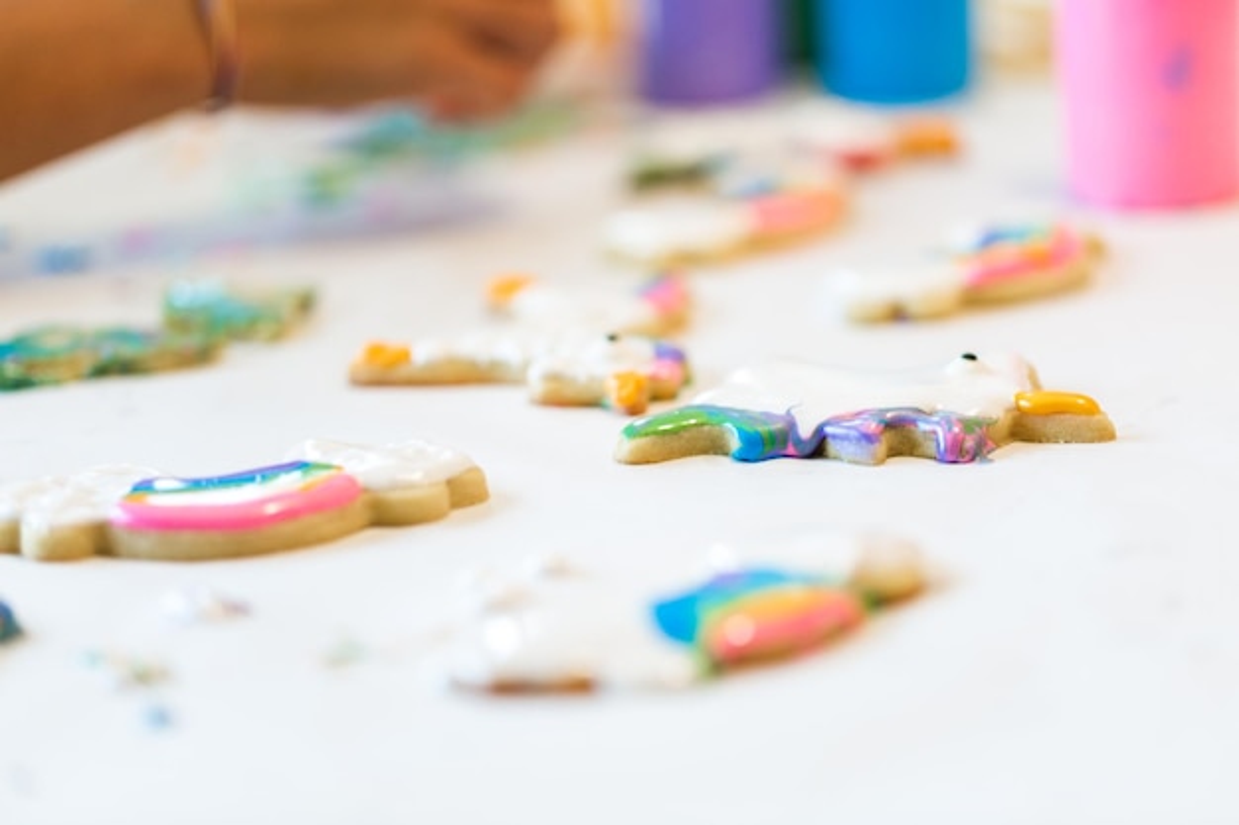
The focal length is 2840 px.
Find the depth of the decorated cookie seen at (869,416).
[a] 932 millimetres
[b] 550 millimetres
b
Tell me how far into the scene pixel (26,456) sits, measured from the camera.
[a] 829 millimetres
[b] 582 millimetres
b
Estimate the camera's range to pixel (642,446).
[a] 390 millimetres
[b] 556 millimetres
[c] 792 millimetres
b
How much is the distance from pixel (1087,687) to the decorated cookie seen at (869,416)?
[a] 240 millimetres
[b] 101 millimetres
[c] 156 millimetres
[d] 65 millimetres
b
